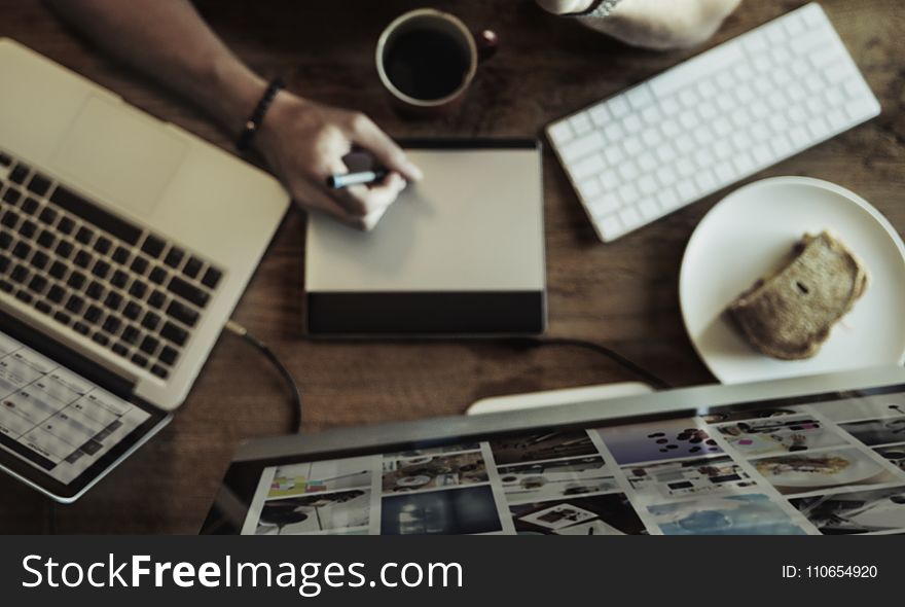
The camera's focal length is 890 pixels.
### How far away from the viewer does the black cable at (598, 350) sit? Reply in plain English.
About 831 millimetres from the camera.

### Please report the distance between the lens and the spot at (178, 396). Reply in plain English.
The depth is 813 millimetres.

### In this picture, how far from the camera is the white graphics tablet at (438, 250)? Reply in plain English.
Roughly 821 millimetres from the viewpoint.

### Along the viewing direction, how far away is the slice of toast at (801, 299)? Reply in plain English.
About 790 millimetres.

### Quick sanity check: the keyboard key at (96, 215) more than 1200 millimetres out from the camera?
no

